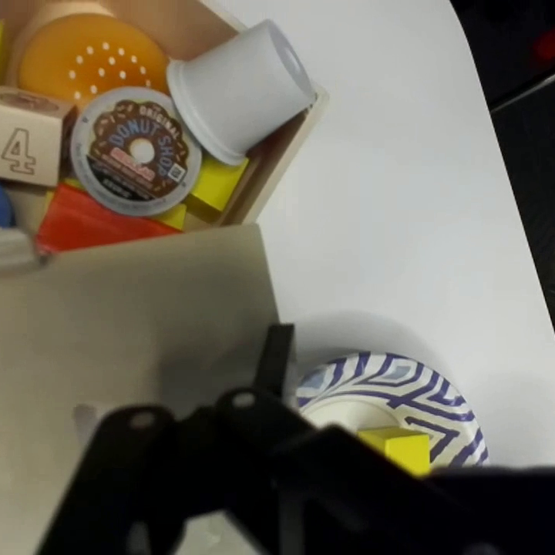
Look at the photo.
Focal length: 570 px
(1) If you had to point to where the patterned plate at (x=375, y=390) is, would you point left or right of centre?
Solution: right
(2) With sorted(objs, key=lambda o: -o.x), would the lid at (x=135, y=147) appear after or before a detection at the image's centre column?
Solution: after
